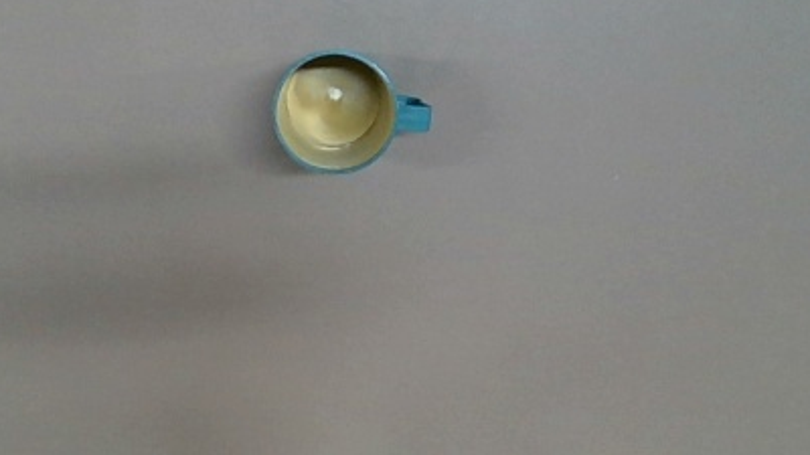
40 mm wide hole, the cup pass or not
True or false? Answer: false
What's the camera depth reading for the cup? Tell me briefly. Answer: Looks like 594 mm.
